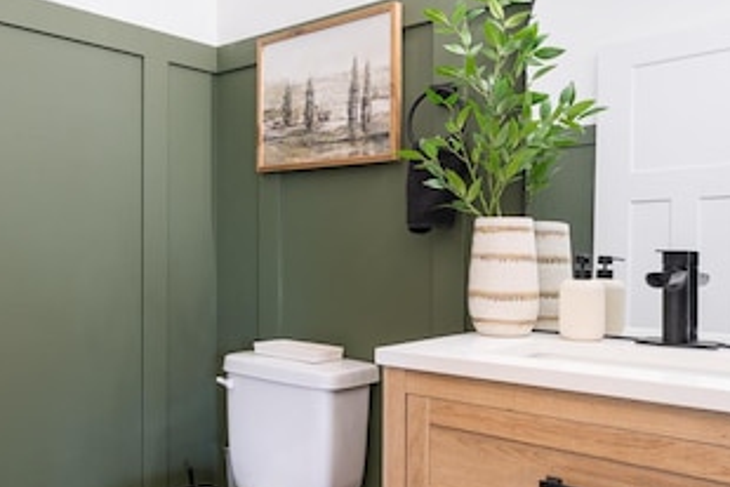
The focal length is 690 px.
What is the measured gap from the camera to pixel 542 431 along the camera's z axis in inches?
46.4

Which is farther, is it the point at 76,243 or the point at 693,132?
the point at 76,243

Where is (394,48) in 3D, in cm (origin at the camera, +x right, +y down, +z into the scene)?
(7, -54, 193)

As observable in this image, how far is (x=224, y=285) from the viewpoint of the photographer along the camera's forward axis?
233 centimetres

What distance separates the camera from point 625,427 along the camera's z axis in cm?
110

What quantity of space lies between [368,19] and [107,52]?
0.79 meters

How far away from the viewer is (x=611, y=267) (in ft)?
5.23

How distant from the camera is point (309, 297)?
2.12m

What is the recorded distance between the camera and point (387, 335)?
1963 millimetres

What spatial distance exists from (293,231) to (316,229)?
0.09 m

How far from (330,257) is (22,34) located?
1.07m

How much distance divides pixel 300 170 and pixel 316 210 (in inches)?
5.5

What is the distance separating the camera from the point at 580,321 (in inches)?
60.7

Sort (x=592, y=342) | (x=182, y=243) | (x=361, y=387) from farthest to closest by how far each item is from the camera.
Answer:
(x=182, y=243) → (x=361, y=387) → (x=592, y=342)

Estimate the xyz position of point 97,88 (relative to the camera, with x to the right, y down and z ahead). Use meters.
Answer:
(-0.80, -0.46, 2.00)

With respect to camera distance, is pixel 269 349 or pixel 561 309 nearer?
pixel 561 309

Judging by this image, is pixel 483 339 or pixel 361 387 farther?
pixel 361 387

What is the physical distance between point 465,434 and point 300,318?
954 mm

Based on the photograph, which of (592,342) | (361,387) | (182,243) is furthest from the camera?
(182,243)

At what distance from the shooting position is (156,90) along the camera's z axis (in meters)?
2.16

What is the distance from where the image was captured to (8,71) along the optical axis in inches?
70.2

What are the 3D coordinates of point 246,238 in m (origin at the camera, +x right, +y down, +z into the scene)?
(-0.40, -0.02, 2.27)

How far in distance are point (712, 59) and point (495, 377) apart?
83 cm
